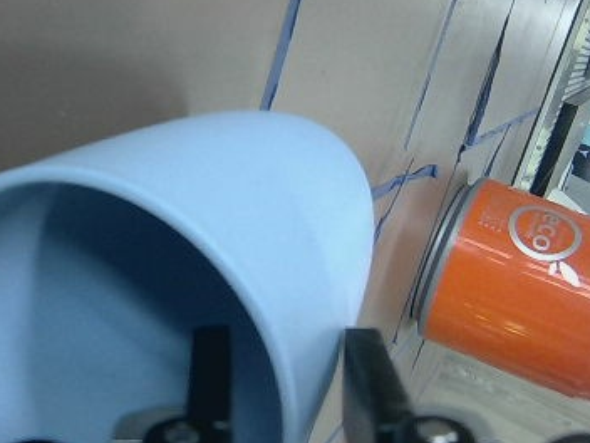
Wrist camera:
From where the camera sits, does the spot at pixel (473, 210) lie nearer than the spot at pixel (56, 304)? Return a boolean.
False

From where the camera sits, does the spot at pixel (579, 380) lie nearer than the spot at pixel (148, 282)? Return a boolean.
False

From where the camera sits, does the spot at pixel (574, 296) lie nearer than the spot at pixel (379, 114)? Return a boolean.
False

In this picture, how far from the camera is the spot at pixel (357, 286)? Round it.
7 inches.

